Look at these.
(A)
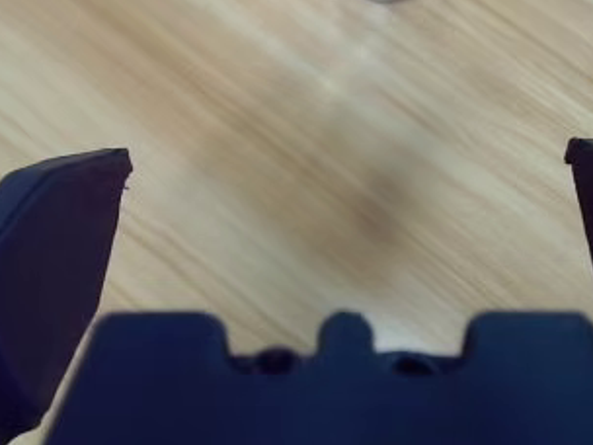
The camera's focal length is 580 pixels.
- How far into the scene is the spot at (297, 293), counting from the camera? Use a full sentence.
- Along the camera's viewing axis, the spot at (297, 293) is 12.3 in out.
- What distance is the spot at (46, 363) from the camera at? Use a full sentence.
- The camera is separated from the spot at (46, 363) by 3.7 in.
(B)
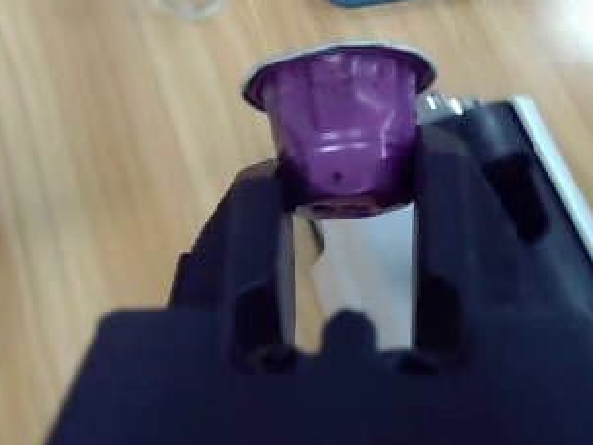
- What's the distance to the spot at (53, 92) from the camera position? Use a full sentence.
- Along the camera's viewing axis, the spot at (53, 92) is 17.6 in out.
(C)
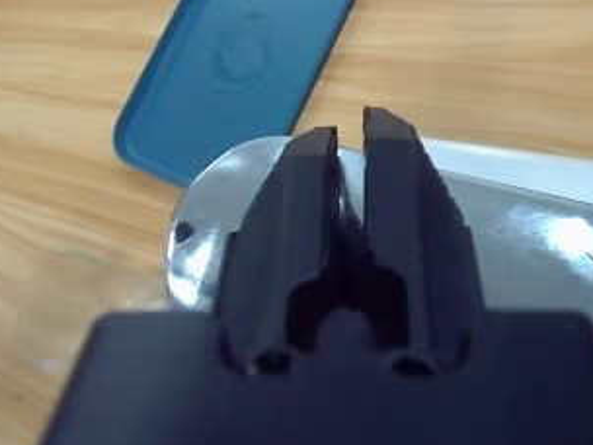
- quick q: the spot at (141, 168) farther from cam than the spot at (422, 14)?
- Yes
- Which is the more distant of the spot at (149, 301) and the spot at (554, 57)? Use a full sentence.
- Checking the spot at (149, 301) against the spot at (554, 57), the farther from the camera turns out to be the spot at (149, 301).
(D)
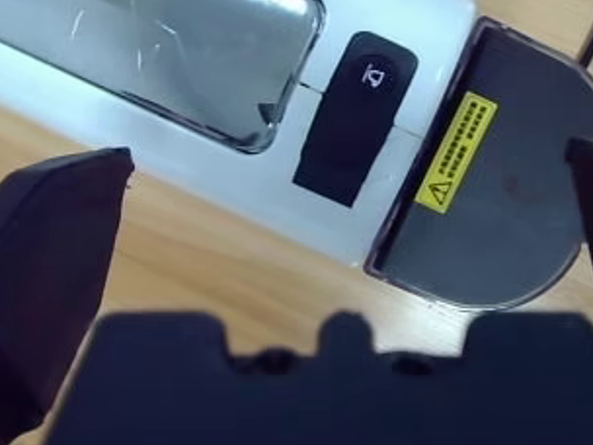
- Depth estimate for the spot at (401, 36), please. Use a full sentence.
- The estimated depth of the spot at (401, 36) from the camera is 6.2 in.
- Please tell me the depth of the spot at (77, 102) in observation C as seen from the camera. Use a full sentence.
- The spot at (77, 102) in observation C sits 21.0 in from the camera.
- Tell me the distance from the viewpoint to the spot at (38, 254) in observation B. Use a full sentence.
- From the lens, the spot at (38, 254) in observation B is about 16.5 in away.
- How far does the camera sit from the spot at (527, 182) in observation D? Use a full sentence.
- From where the picture was taken, the spot at (527, 182) in observation D is about 8.1 in away.
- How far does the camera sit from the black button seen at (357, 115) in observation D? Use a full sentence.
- From where the picture was taken, the black button seen at (357, 115) in observation D is about 6.3 in away.
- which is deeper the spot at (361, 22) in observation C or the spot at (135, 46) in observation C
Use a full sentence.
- Between the spot at (361, 22) in observation C and the spot at (135, 46) in observation C, the object deeper in the scene is the spot at (135, 46) in observation C.
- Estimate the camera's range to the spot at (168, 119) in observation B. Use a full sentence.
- The camera's distance to the spot at (168, 119) in observation B comes out to 17.7 in.
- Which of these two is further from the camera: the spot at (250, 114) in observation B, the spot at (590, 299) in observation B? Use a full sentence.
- Out of the spot at (250, 114) in observation B and the spot at (590, 299) in observation B, the one further from the camera is the spot at (250, 114) in observation B.
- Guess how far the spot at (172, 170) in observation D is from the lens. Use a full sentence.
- The z-distance from the camera to the spot at (172, 170) in observation D is 7.4 in.
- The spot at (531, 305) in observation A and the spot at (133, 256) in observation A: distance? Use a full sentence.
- A string stretched from the spot at (531, 305) in observation A to the spot at (133, 256) in observation A would measure 8.5 in.
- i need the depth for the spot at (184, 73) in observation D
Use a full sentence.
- The camera sees the spot at (184, 73) in observation D at a depth of 6.6 in.
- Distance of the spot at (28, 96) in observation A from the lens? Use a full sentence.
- The depth at the spot at (28, 96) in observation A is 13.2 in.
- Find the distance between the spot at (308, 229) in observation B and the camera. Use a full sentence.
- The photo places the spot at (308, 229) in observation B at a depth of 17.1 in.
